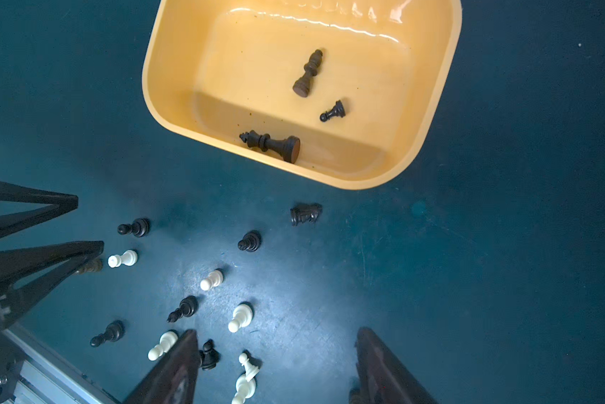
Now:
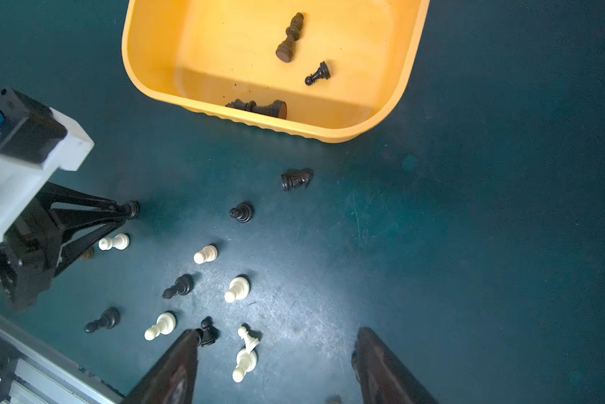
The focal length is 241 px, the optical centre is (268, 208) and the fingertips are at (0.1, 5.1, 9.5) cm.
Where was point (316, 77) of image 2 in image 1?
[331, 114]
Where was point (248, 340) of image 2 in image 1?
[248, 367]
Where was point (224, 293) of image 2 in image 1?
[227, 319]
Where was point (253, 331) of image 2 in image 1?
[253, 358]
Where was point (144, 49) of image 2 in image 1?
[162, 77]
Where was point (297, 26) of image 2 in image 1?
[315, 63]
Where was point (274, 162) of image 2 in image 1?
[284, 195]
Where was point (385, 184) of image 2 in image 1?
[393, 227]
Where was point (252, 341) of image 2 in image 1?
[252, 369]
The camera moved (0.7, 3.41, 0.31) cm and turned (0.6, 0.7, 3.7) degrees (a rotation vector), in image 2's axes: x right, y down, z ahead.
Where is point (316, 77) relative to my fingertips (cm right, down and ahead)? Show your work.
Same point in image 1: (331, 114)
Lens distortion: small
Without the rotation = (331, 114) rotated by (-0.6, -0.7, -3.7) degrees = (322, 113)
Parallax in y = 113 − 77 = 36 px
Pixels from centre = 113 − 208 = -95 px
Depth = (focal length × move down − pixels from centre × move ahead) / parallax = (241 × 3.41 − (-95) × 0.31) / 36 = (821.81 − (-29.45)) / 36 = 851.26 / 36 = 23.6 cm
Right of the camera ≈ 4.6 cm
Down from the camera ≈ -12.0 cm
From the fingertips = (right, down, depth) − fingertips = (4.6, -12.0, 23.6) − (0.1, 5.1, 9.5) = (4.5, -17.1, 14.1) cm
Between the fingers? no
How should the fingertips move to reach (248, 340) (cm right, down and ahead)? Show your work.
Same point in image 1: (248, 367)
Lens distortion: small
Without the rotation = (248, 367) rotated by (-0.6, -0.7, -3.7) degrees = (255, 372)
Parallax in y = 372 − 340 = 32 px
Pixels from centre = 372 − 208 = 164 px
Depth = (focal length × move down − pixels from centre × move ahead) / parallax = (241 × 3.41 − 164 × 0.31) / 32 = (821.81 − 50.84) / 32 = 770.97 / 32 = 24.1 cm
Right of the camera ≈ -2.0 cm
Down from the camera ≈ 12.3 cm
From the fingertips = (right, down, depth) − fingertips = (-2.0, 12.3, 24.1) − (0.1, 5.1, 9.5) = (-2.1, 7.2, 14.6) cm
Between the fingers? no
